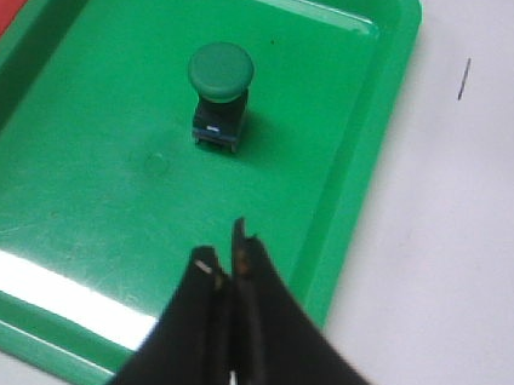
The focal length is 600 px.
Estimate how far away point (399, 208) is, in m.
0.38
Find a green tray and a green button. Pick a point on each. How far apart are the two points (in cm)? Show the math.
Green tray: at (45, 217), depth ~ 37.2 cm
Green button: at (220, 65), depth ~ 33.8 cm
Offset across the image ~ 14.1 cm
Depth offset = 37.2 - 33.8 = 3.4 cm
Distance = sqrt(offset across the image**2 + depth offset**2) = sqrt(14.1**2 + 3.4**2) = 14.5 cm
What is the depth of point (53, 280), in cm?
35.3
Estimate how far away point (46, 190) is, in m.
0.38
